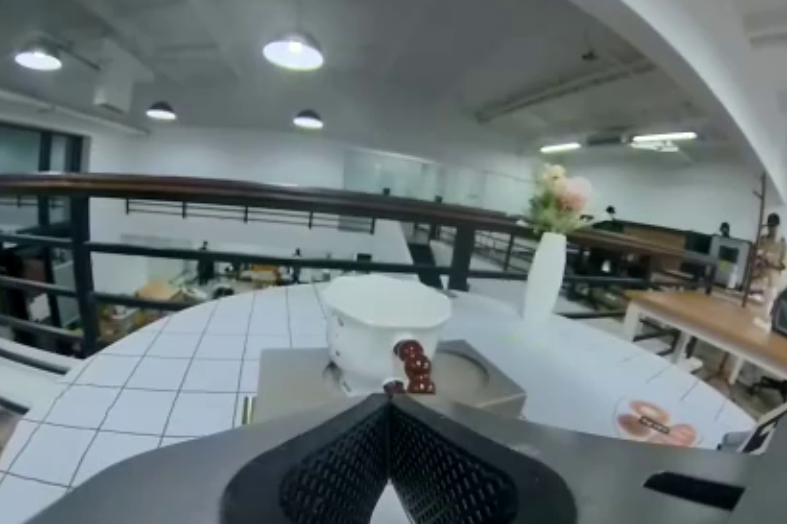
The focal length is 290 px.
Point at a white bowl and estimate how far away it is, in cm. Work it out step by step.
Pixel: (371, 311)
Endpoints: (329, 338), (441, 325)
Size in pixels = sqrt((441 - 329)^2 + (338 - 325)^2) = 113 px
True size ≈ 8.0 cm
Depth = focal length * true size / size in pixels = 290 * 8.0 / 113 = 20.5 cm
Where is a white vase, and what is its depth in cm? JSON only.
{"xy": [548, 271], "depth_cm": 58.7}
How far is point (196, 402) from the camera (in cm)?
25.3
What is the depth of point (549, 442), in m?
0.07
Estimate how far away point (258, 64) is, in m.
3.81
